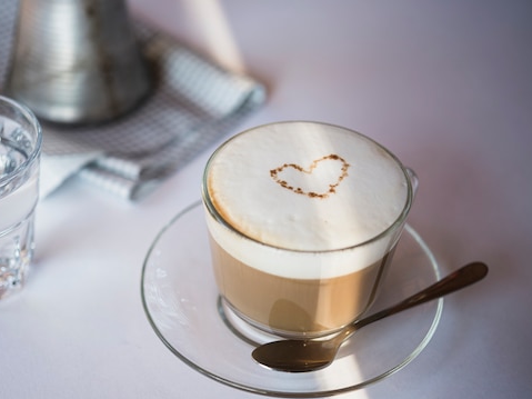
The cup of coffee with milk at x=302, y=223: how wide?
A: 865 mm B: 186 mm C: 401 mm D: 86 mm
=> D: 86 mm
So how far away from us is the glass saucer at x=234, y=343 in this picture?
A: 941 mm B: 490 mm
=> B: 490 mm
